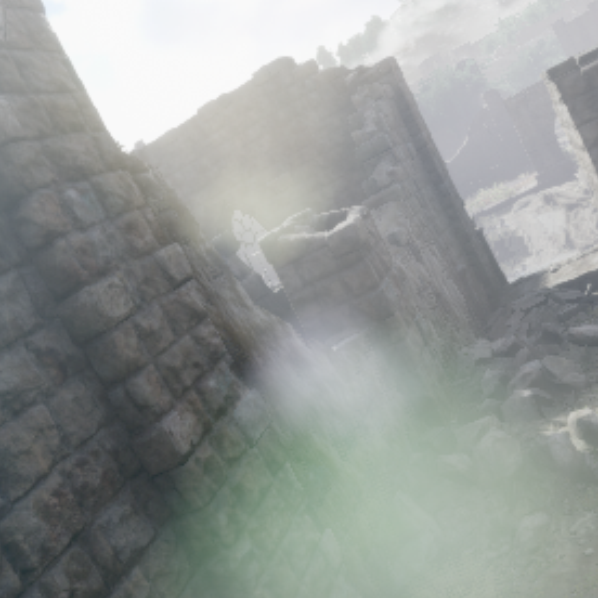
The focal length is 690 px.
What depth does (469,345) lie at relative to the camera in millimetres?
14617

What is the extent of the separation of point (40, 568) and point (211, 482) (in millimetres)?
1400

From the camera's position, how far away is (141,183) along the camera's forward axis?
6.50 m

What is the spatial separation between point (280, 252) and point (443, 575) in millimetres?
5043

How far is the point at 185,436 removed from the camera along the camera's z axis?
16.4ft

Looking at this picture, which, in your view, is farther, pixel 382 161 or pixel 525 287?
pixel 525 287

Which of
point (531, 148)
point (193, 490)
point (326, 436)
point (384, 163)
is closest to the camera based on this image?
point (193, 490)

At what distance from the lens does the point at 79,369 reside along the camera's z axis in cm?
483

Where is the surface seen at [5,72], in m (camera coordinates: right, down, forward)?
(-2.11, -1.63, 4.93)

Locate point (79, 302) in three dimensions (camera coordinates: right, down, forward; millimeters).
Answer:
(-1517, 16, 4764)

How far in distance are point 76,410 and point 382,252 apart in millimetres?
6884

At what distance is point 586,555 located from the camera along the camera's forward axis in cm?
671

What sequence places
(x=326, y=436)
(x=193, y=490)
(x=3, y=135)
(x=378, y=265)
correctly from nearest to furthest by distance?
(x=3, y=135) → (x=193, y=490) → (x=326, y=436) → (x=378, y=265)

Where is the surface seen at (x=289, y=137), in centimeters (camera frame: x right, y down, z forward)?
(-29, -471, 1999)

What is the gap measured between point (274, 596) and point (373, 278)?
553 cm

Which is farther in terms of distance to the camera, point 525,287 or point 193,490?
point 525,287

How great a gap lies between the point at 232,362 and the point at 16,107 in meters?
2.65

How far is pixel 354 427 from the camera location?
833cm

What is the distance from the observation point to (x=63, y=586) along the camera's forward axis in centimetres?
409

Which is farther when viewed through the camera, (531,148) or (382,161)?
(531,148)

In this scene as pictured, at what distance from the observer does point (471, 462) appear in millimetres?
8657

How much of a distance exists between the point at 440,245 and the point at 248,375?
11.1 metres

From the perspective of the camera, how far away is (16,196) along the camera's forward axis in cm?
474
